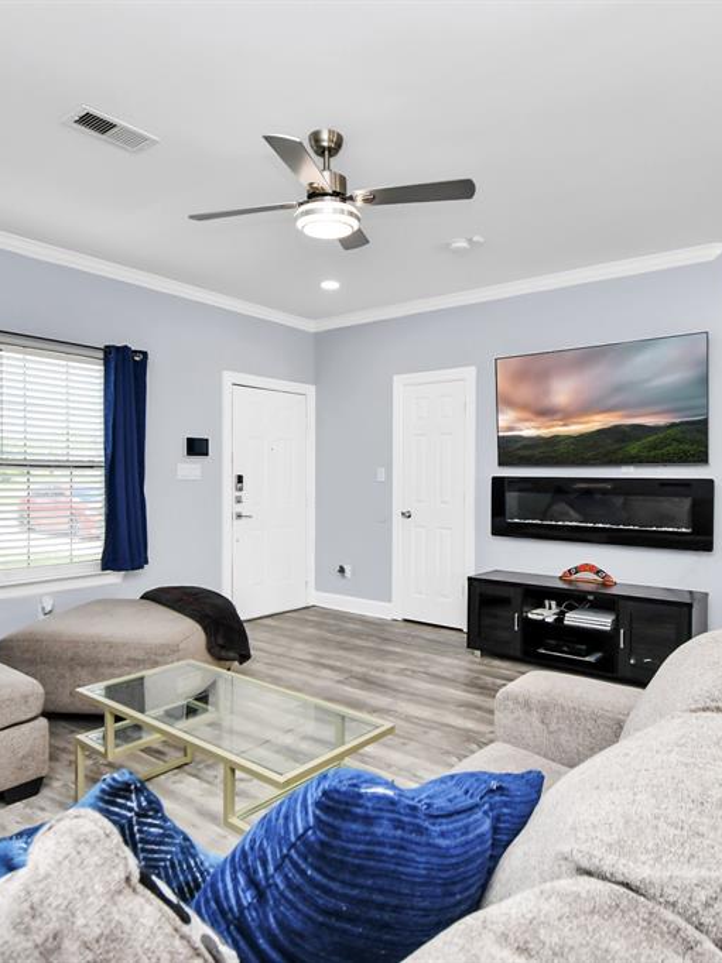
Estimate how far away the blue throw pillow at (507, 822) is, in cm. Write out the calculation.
Endpoints: (425, 782), (493, 872)
Physical span ≈ 17.4 cm
Span in the image = √((493 − 425)² + (872 − 782)²) = 113 px
Focal length ≈ 660 px
Distance from the camera = focal length × physical span ÷ span in the image = 660 × 17.4 ÷ 113 = 101.6 cm
